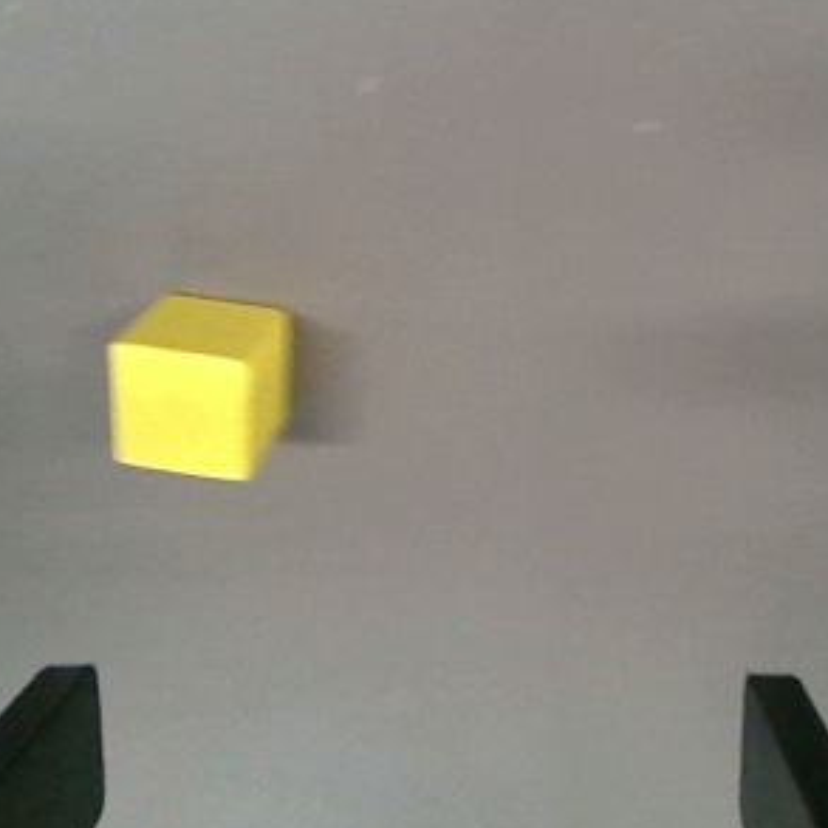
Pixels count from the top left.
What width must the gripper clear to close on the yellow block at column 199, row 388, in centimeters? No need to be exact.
Roughly 7 cm.
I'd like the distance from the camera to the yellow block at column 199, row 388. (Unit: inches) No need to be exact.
Approximately 15 in.
